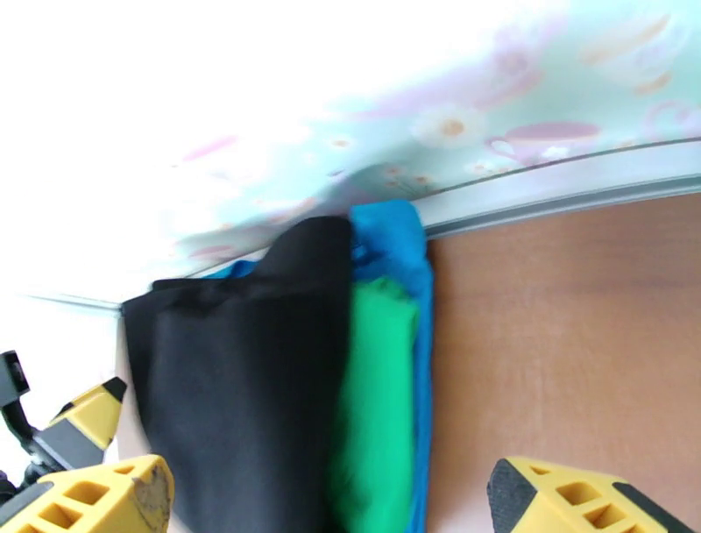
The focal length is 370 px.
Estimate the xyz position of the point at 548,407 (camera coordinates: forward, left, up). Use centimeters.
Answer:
(15.2, -10.1, -5.7)

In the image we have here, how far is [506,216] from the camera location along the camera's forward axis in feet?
0.606

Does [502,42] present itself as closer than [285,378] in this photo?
Yes

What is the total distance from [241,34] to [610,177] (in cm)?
18.5

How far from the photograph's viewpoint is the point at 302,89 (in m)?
0.145

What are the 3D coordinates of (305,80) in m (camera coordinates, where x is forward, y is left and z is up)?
(0.138, 0.016, 0.090)

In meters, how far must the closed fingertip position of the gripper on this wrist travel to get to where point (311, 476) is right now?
0.081

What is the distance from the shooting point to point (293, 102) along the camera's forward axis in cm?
15.3

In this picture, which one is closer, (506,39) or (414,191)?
(506,39)

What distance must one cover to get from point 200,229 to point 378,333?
0.214 m

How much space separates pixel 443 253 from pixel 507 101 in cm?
9.6

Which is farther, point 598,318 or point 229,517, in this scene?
point 229,517

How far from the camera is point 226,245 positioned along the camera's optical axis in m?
0.358

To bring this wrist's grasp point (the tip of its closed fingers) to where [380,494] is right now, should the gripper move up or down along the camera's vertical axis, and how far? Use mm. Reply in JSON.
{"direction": "down", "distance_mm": 54}

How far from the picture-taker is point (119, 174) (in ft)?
0.706

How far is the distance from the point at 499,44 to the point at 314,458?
0.195 metres

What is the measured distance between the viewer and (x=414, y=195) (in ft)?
0.764

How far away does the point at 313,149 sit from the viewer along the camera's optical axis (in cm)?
19.4

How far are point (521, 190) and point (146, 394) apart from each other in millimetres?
283

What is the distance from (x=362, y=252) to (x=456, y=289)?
2.27 inches

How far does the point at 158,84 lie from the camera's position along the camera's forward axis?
13.4cm

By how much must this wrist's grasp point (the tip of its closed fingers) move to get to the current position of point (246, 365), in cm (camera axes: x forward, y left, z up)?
(7.4, 4.6, 1.4)

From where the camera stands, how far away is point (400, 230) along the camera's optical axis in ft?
0.651

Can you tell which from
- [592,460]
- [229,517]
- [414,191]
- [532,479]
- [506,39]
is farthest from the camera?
[414,191]

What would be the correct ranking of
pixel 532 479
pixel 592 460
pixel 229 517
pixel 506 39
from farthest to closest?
1. pixel 229 517
2. pixel 592 460
3. pixel 506 39
4. pixel 532 479

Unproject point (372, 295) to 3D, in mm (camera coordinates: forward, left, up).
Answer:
(188, -16, -3)

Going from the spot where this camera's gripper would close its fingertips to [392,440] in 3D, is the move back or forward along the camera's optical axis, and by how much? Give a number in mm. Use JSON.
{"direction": "forward", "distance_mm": 82}
